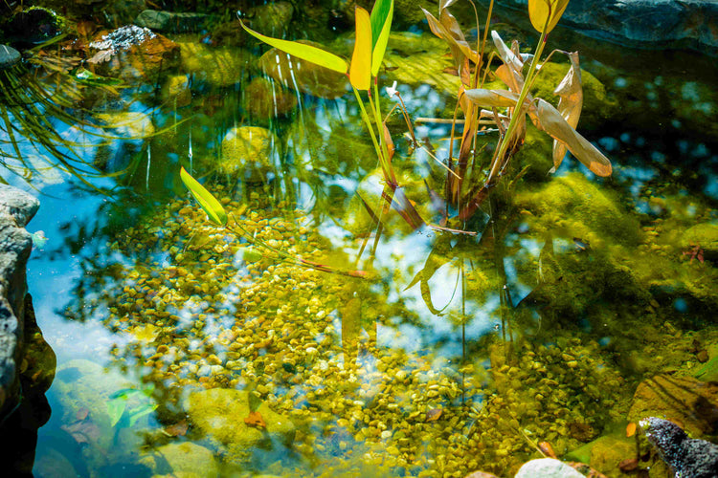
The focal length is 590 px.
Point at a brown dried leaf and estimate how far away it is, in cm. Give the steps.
Location: (569, 103)
Edges: (554, 170), (577, 52)
Apparent size = √((577 − 554)² + (170 − 52)²) = 120 px
Real size ≈ 28.3 cm
Distance from the camera = focal length × real size ÷ apparent size = 590 × 28.3 ÷ 120 = 139.1 cm
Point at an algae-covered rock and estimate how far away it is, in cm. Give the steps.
Location: (580, 211)
Edges: (518, 194), (639, 231)
Apparent size = √((639 − 518)² + (231 − 194)²) = 127 px
Real size ≈ 35.4 cm
Distance from the camera = focal length × real size ÷ apparent size = 590 × 35.4 ÷ 127 = 164.5 cm
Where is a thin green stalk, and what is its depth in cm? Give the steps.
Location: (518, 108)
Edges: (487, 184), (547, 20)
Apparent size = √((547 − 487)² + (184 − 20)²) = 175 px
Real size ≈ 41.2 cm
Distance from the camera = focal length × real size ÷ apparent size = 590 × 41.2 ÷ 175 = 138.9 cm
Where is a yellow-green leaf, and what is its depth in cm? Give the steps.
Location: (302, 52)
Edges: (239, 22), (347, 68)
Apparent size = √((347 − 239)² + (68 − 22)²) = 117 px
Real size ≈ 25.2 cm
Distance from the camera = focal length × real size ÷ apparent size = 590 × 25.2 ÷ 117 = 127.1 cm
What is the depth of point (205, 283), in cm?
146.1
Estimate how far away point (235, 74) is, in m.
2.084
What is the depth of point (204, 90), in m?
2.018
